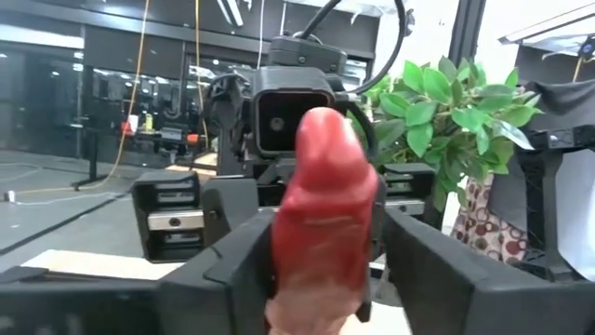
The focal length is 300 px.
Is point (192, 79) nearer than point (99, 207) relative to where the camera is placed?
No

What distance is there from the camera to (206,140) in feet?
12.79

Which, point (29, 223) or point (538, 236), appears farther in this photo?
point (29, 223)

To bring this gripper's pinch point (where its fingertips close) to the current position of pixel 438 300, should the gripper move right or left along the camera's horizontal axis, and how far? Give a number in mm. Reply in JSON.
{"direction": "right", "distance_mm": 22}

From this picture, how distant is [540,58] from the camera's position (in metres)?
3.57

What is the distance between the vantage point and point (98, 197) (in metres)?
3.39

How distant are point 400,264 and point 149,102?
171.46 inches

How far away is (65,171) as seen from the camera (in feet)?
13.26

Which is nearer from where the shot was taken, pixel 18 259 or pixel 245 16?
pixel 18 259

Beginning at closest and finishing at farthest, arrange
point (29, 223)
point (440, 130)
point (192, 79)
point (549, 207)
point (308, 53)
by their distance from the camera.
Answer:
point (308, 53)
point (440, 130)
point (549, 207)
point (29, 223)
point (192, 79)

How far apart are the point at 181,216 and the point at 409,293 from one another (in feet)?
0.44

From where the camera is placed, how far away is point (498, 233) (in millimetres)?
2392

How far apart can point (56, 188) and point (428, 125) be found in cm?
430.7

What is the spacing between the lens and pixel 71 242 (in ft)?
7.74

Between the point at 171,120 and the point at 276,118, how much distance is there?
410.7 cm

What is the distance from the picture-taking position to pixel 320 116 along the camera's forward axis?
7.4 centimetres

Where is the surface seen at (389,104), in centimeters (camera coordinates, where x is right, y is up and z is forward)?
(9.6, 7.1, 32.6)

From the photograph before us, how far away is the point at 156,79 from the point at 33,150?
2023 mm

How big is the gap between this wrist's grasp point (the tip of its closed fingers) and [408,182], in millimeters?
106

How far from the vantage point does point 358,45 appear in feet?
14.71

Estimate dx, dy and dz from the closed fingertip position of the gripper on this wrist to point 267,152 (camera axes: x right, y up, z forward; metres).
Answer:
(-0.031, 0.031, 0.081)

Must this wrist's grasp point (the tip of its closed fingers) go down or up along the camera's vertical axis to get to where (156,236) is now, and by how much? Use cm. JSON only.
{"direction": "down", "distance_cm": 2.1}

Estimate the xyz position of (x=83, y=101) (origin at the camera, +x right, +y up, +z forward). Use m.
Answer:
(-2.741, 0.865, 3.762)

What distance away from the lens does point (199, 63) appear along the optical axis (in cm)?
396.0

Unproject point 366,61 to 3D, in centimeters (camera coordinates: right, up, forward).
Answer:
(100.1, 163.9, 453.9)

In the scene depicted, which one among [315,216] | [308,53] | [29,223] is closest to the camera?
[315,216]

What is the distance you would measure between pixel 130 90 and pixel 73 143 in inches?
44.57
